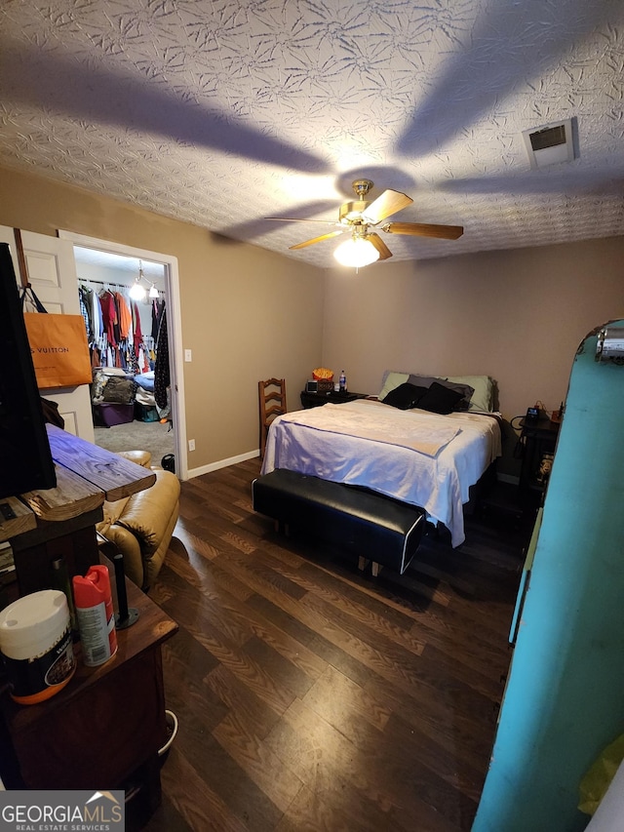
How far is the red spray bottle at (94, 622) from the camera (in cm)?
74.6
